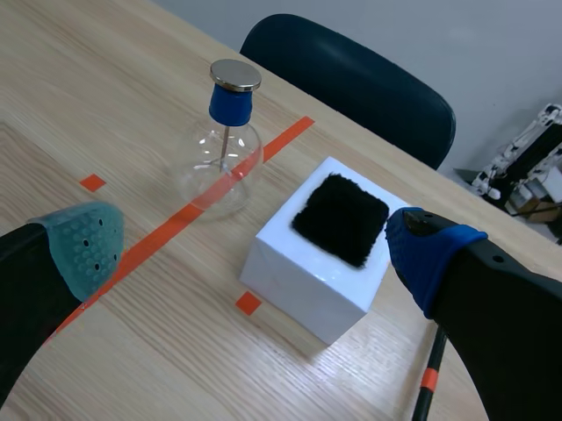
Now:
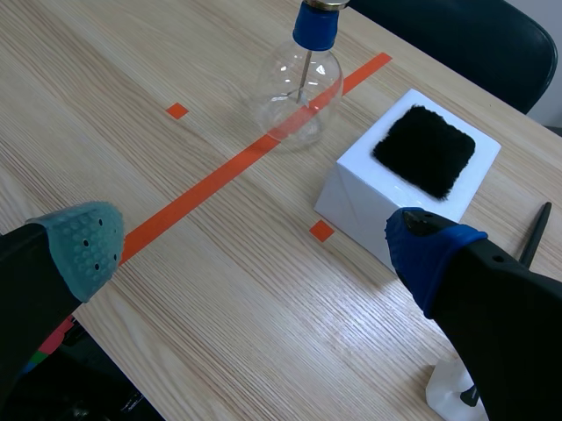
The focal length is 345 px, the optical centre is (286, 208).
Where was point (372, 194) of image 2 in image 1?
[293, 267]
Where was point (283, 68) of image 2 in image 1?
[201, 141]
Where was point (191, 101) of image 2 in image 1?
[109, 171]
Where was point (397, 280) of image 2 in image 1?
[327, 349]
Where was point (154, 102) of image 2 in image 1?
[67, 174]
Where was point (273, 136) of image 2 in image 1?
[197, 205]
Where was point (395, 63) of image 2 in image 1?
[318, 126]
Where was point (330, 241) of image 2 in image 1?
[257, 314]
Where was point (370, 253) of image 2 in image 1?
[298, 323]
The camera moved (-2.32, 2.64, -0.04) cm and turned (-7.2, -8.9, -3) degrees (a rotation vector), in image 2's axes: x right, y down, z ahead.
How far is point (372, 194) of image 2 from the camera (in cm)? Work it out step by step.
Match in image 1: (293, 267)
Lens distortion: small
With the camera's turn undone = (293, 267) rotated by (7.2, 8.9, 3) degrees = (345, 225)
Parallax in y = 225 - 194 = 31 px
Pixels from centre = 225 - 208 = 17 px
Depth = (focal length · move down - pixels from centre · move ahead) / parallax = (345 · 2.64 - 17 · (-0.04)) / 31 = (910.8 - (-0.68)) / 31 = 911.48 / 31 = 29.4 cm
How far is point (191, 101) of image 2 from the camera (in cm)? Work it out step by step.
Match in image 1: (109, 171)
Lens distortion: small
With the camera's turn undone = (109, 171) rotated by (7.2, 8.9, 3) degrees = (172, 123)
Parallax in y = 123 - 101 = 22 px
Pixels from centre = 123 - 208 = -85 px
Depth = (focal length · move down - pixels from centre · move ahead) / parallax = (345 · 2.64 - (-85) · (-0.04)) / 22 = (910.8 - 3.4) / 22 = 907.4 / 22 = 41.2 cm
